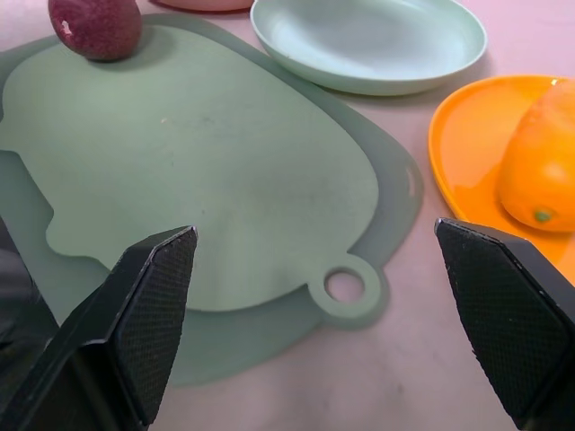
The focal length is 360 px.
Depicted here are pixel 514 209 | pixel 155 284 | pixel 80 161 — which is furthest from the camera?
pixel 80 161

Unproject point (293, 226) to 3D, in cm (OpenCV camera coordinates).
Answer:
(0.6, 0.6, 18.7)

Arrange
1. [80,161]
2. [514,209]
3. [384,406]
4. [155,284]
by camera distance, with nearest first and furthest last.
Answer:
1. [155,284]
2. [384,406]
3. [514,209]
4. [80,161]

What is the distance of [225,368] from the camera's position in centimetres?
14.5

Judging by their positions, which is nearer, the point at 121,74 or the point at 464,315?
the point at 464,315

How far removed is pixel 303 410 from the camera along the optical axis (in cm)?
13.9

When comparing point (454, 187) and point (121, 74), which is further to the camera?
point (121, 74)

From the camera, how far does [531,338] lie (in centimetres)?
6.3

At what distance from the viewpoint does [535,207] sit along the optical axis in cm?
16.8

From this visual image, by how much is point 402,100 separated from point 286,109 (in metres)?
0.088

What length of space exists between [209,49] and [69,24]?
0.328ft

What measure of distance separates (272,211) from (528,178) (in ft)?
0.418

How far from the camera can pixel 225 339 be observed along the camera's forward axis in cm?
15.1

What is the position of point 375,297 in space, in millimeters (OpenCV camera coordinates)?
(42, 38, 162)

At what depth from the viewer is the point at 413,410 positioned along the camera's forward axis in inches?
5.47

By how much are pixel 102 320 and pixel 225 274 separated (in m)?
0.110

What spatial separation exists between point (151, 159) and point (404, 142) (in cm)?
16.2

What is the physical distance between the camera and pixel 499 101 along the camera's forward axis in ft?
0.812

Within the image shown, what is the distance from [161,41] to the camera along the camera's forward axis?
0.967 ft

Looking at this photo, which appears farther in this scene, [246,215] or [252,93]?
[252,93]

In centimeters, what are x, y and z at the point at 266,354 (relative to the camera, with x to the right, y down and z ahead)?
(-0.7, 5.9, 14.9)

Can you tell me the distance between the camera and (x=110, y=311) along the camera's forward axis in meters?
0.060

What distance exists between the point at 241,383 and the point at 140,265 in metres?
0.093
